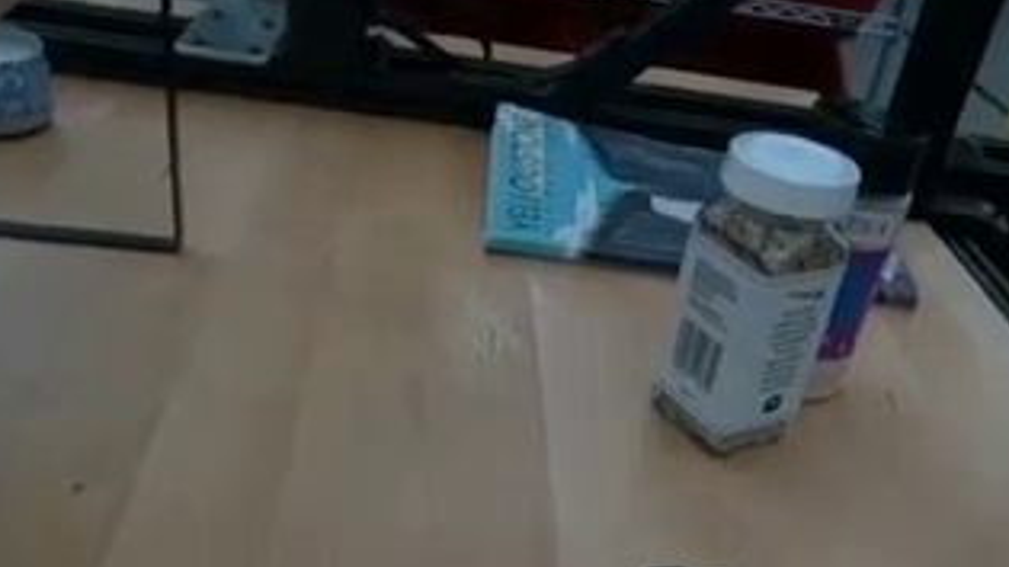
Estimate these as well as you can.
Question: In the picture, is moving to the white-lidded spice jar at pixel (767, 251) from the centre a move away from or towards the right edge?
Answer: towards

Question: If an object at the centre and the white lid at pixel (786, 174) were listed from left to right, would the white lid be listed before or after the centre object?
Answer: after

